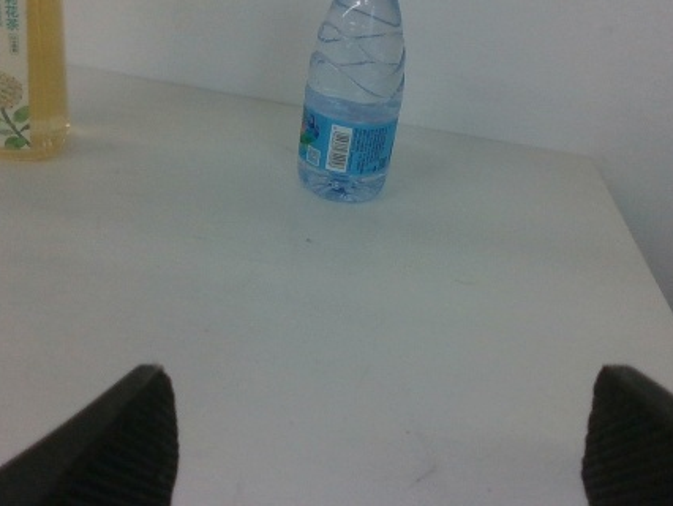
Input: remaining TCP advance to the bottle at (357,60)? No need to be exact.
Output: It's 14 inches.
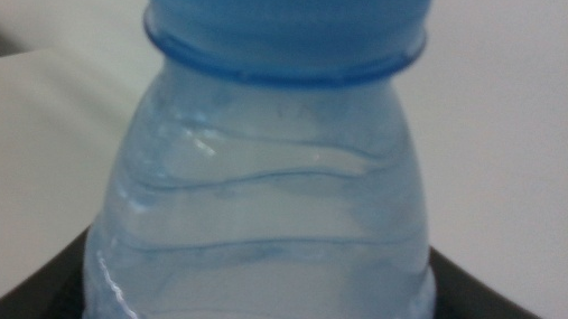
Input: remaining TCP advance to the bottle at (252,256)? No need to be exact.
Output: It's 7 inches.
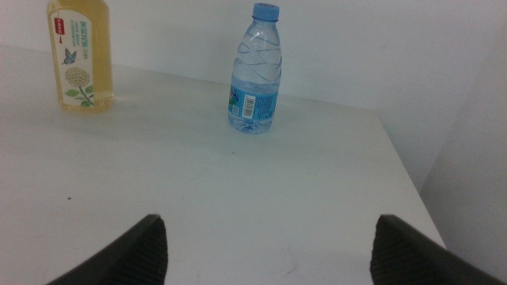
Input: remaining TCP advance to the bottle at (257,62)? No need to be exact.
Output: It's 14 inches.
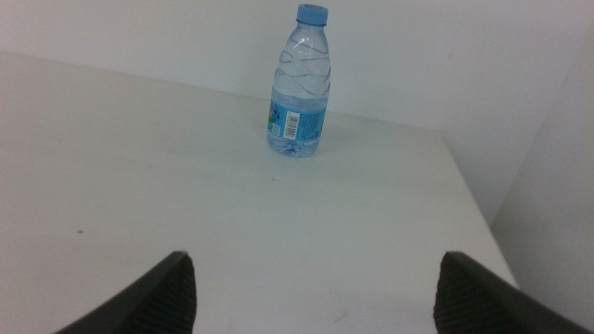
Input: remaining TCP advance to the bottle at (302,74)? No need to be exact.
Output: It's 14 inches.
